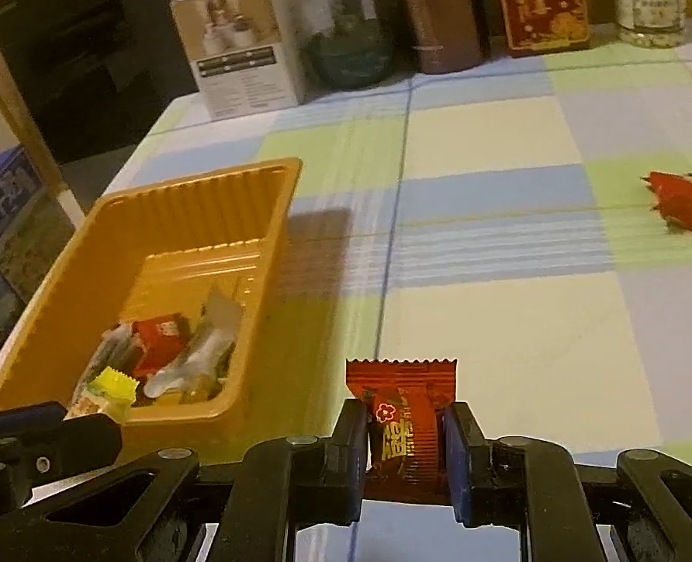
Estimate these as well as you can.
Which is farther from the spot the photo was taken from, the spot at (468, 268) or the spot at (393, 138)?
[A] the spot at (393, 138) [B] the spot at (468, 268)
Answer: [A] the spot at (393, 138)
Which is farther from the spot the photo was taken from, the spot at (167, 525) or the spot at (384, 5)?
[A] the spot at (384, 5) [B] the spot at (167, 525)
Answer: [A] the spot at (384, 5)
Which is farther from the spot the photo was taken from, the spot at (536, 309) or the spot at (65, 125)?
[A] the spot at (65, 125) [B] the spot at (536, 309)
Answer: [A] the spot at (65, 125)
